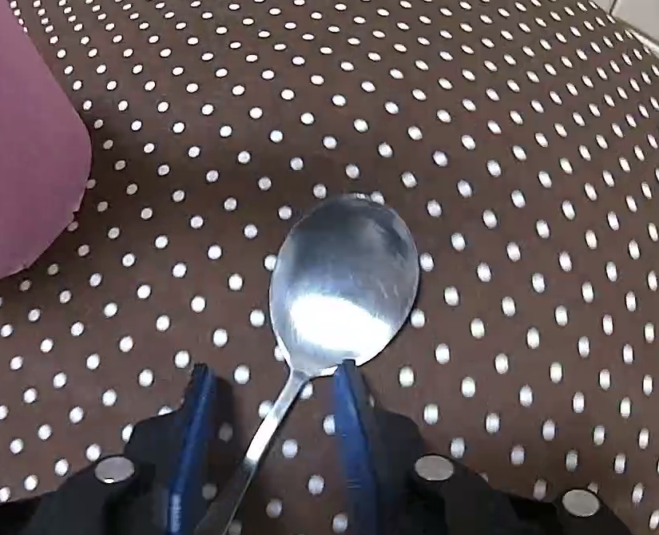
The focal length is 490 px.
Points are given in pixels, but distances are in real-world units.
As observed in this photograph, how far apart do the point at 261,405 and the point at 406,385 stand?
1.58 inches

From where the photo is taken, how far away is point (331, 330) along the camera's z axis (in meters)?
0.134

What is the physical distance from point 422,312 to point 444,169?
0.165 feet

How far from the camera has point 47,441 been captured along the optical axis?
0.403 ft

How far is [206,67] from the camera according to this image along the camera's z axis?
6.98 inches

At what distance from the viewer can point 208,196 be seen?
0.507ft

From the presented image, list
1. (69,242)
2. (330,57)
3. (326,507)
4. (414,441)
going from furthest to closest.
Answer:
(330,57) → (69,242) → (326,507) → (414,441)

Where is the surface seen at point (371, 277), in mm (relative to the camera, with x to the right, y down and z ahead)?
(12, 3, 137)

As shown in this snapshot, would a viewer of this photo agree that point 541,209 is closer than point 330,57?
Yes

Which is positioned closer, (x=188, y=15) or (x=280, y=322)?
(x=280, y=322)

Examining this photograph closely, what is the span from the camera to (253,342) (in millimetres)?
137

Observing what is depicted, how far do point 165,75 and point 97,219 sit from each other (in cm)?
6.6

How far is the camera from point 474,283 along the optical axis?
0.145 m

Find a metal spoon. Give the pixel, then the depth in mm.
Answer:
(343, 281), 137 mm

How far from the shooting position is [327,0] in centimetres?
19.3

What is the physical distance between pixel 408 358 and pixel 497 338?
2.8 cm

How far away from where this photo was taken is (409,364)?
135mm

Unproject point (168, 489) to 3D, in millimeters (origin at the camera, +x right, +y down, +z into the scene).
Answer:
(-27, 39, 76)
